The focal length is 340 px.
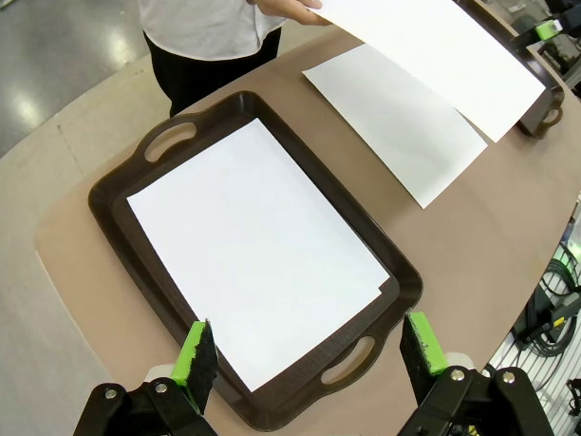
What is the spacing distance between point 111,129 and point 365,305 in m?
1.354

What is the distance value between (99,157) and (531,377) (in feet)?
5.398

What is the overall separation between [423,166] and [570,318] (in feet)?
1.937

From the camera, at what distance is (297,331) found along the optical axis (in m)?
0.412

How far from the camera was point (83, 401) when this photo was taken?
997 mm

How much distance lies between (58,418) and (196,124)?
1289mm

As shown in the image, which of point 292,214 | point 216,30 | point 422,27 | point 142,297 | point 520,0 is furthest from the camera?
point 520,0

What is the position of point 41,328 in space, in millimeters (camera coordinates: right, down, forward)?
(-985, 423, 1047)

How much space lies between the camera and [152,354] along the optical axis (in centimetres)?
37.8

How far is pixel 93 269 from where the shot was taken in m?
0.399

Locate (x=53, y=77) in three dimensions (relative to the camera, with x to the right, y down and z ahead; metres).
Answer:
(-1.227, -0.739, 1.371)

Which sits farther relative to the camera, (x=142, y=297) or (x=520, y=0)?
(x=520, y=0)

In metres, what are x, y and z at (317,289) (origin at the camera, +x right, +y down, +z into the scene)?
(0.035, 0.091, 0.432)

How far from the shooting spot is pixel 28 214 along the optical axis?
1.163 metres

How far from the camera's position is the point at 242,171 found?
467mm

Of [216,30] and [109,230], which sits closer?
[109,230]

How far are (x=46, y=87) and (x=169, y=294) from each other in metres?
1.642

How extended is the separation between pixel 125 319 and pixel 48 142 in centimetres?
134.4

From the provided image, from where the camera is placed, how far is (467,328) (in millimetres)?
444

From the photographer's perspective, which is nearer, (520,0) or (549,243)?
(549,243)

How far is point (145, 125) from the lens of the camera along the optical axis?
135.3 cm

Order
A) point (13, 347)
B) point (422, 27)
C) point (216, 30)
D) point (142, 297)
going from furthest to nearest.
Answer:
point (13, 347), point (216, 30), point (142, 297), point (422, 27)

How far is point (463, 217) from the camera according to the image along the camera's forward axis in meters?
0.500
